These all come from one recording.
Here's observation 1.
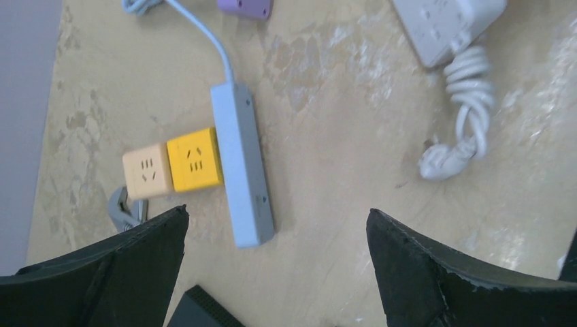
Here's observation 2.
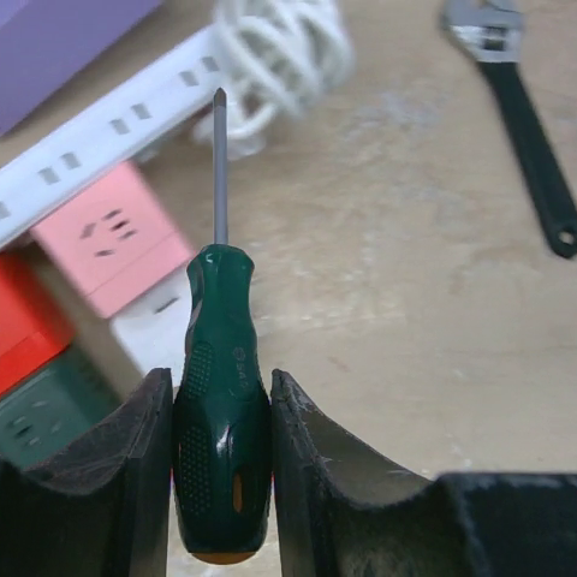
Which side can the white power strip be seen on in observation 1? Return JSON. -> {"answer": "right"}
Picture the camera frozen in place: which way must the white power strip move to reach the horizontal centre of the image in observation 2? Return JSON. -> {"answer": "right"}
